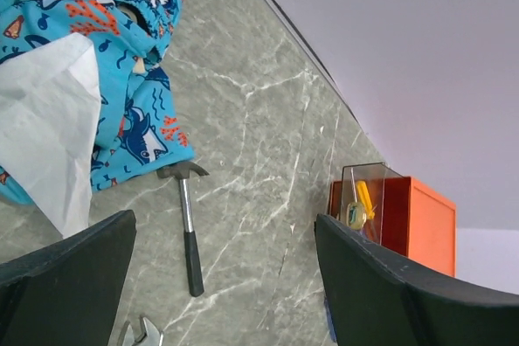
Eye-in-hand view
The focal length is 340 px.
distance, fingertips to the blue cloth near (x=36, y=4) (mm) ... 258
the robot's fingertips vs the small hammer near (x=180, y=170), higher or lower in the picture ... lower
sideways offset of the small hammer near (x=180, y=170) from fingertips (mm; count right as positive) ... -65
